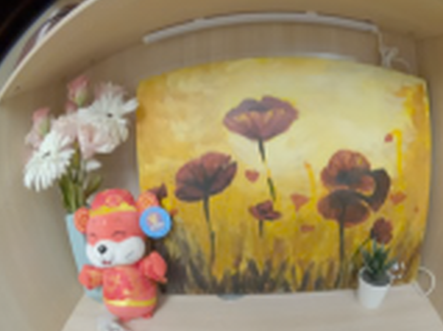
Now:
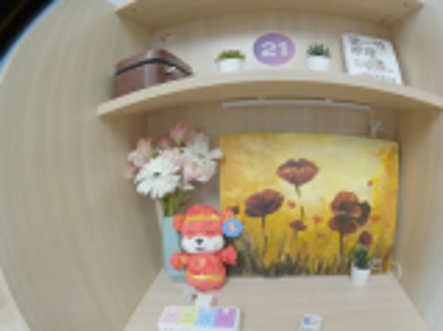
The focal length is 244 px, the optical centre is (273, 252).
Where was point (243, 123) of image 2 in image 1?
[177, 60]
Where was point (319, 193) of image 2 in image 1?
[300, 154]
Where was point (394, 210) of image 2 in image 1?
[426, 184]
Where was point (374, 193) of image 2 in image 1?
[396, 155]
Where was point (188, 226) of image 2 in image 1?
[91, 226]
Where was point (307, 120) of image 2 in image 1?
[278, 44]
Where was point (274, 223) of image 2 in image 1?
[224, 210]
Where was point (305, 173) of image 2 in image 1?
[273, 120]
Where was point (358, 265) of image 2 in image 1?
[368, 276]
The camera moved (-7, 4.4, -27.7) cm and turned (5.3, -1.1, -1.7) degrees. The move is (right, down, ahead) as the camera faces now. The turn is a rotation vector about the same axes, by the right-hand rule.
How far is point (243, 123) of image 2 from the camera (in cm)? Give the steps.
In image 1: (177, 60)
Lens distortion: too large to triangulate
Estimated depth ≈ 60.6 cm
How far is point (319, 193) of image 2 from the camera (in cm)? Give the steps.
In image 1: (300, 154)
Lens distortion: too large to triangulate
Estimated depth ≈ 62.9 cm
